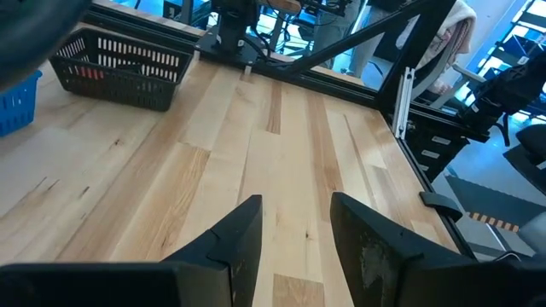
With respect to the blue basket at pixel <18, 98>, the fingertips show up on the right side of the frame.
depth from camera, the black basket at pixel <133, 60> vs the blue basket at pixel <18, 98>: farther
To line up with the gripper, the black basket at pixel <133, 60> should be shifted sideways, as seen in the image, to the right.
